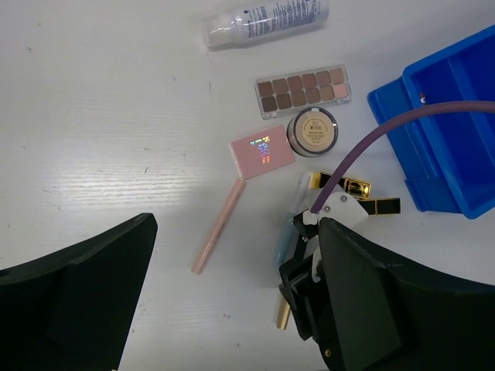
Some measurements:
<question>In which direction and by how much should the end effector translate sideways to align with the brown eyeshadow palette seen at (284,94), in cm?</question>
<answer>5.3 centimeters right</answer>
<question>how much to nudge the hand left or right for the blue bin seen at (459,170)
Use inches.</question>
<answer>12.5 inches right</answer>
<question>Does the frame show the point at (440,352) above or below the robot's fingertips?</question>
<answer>below</answer>
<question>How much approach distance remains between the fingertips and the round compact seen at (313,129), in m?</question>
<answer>approximately 0.224 meters</answer>
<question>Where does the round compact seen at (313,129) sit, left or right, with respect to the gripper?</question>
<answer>right</answer>
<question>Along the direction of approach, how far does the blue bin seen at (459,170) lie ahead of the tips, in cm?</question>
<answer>approximately 22.3 centimeters</answer>
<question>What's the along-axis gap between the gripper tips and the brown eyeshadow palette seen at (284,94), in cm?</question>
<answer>approximately 27.1 centimeters</answer>
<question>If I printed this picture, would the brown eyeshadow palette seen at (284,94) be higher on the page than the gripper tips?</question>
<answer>yes</answer>
